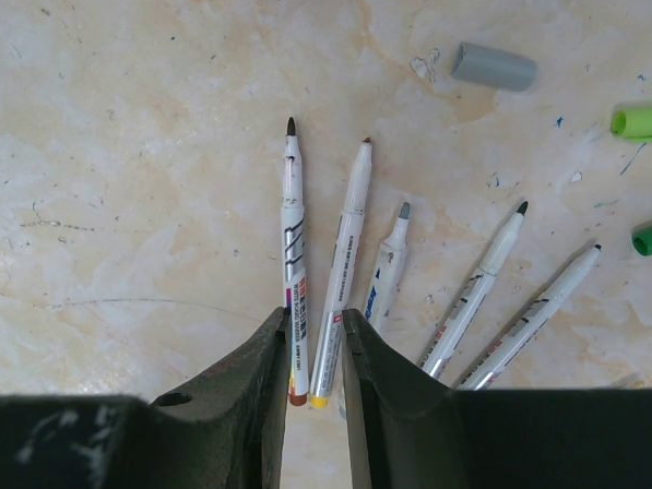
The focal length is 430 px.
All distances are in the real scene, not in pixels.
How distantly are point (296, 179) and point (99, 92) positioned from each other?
87 millimetres

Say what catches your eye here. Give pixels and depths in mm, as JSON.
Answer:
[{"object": "grey cap", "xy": [494, 67], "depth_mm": 162}]

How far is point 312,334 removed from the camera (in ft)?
0.675

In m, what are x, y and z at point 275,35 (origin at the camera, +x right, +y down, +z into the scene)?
(-0.020, -0.082, 0.168)

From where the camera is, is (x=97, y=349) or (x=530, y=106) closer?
(x=530, y=106)

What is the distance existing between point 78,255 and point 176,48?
102 mm

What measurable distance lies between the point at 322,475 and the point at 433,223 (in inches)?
6.02

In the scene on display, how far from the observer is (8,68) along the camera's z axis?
0.560 feet

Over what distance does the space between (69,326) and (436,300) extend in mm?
177

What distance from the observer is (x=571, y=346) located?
211 millimetres

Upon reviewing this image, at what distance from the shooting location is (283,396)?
0.126 meters

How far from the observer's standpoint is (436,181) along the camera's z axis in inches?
7.31

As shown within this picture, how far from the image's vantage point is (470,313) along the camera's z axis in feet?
0.639

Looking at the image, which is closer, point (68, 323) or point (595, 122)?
point (595, 122)

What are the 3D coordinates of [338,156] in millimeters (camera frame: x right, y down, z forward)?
(5, -37, 182)

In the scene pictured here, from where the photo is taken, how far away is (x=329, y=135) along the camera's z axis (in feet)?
0.589

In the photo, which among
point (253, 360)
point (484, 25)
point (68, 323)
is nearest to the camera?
point (253, 360)

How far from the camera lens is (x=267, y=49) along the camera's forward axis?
0.169m
